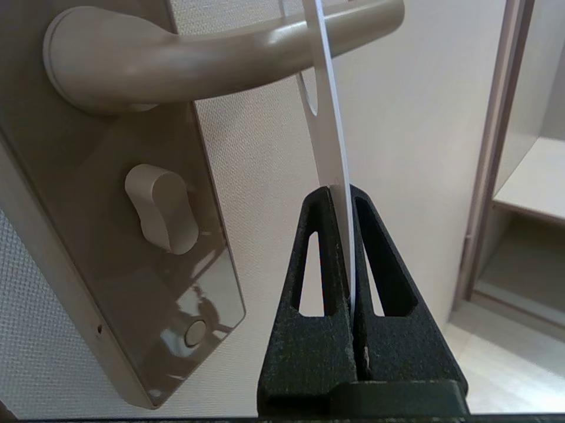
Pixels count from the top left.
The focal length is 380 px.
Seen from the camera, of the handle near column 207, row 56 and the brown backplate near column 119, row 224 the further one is the brown backplate.
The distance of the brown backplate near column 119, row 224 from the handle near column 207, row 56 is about 8.4 cm.
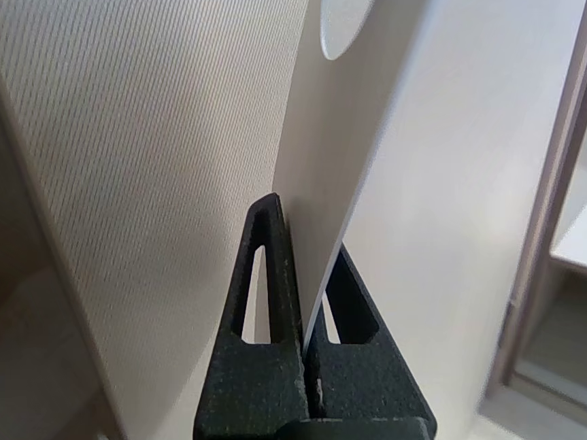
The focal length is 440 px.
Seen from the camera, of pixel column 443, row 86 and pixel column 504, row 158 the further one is pixel column 504, row 158.
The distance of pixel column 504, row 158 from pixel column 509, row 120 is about 4.8 cm.
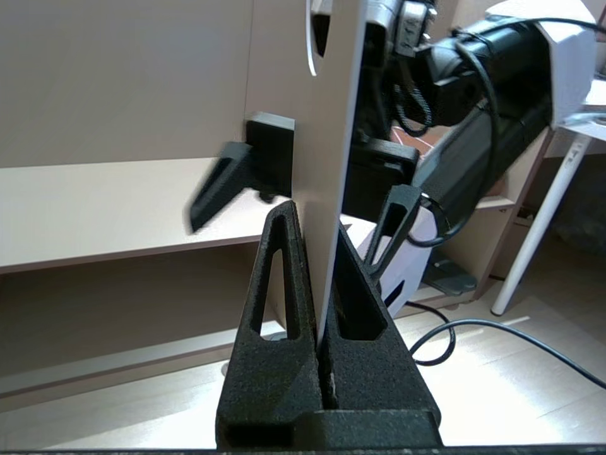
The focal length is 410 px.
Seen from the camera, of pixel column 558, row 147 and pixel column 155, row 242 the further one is pixel column 558, row 147.
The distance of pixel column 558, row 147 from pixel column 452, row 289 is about 53.5 cm.
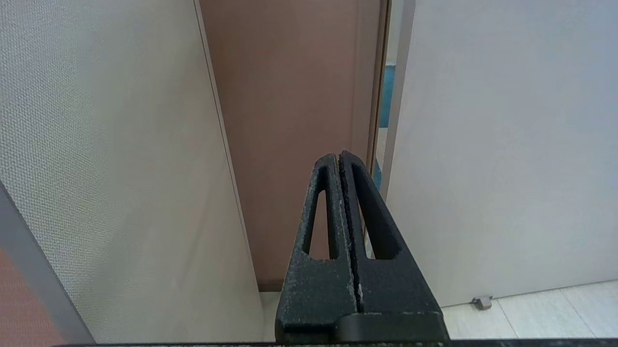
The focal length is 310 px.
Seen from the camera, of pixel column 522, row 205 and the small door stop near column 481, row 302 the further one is the small door stop near column 481, row 302.
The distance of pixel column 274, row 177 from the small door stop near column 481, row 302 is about 63.2 cm.
